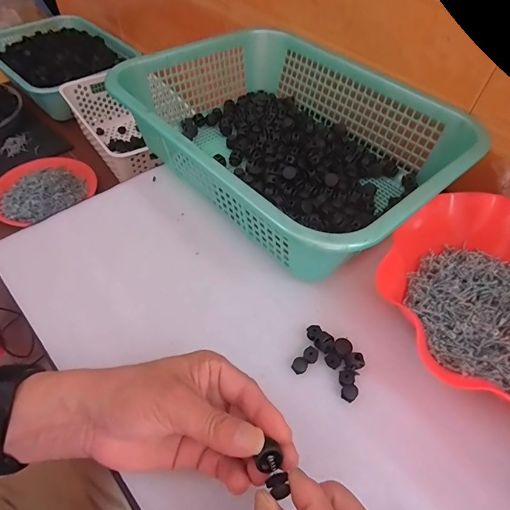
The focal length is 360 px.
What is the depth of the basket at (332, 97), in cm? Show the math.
Edges: (156, 53), (379, 244)
True size ≈ 36.6 cm
Apparent size = sqrt((379 - 156)^2 + (244 - 53)^2) = 294 px
Depth = focal length * true size / apparent size = 360 * 36.6 / 294 = 44.8 cm
